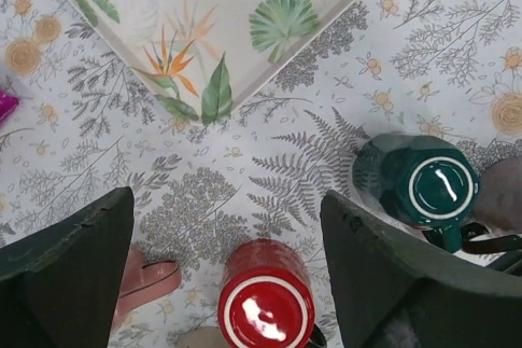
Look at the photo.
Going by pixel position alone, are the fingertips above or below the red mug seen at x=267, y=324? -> above
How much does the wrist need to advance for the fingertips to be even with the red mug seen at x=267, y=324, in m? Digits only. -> 0.029
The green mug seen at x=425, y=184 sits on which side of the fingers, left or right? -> right
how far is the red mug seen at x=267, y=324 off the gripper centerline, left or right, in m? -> right by 0.033
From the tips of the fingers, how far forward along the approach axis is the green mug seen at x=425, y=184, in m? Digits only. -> 0.096
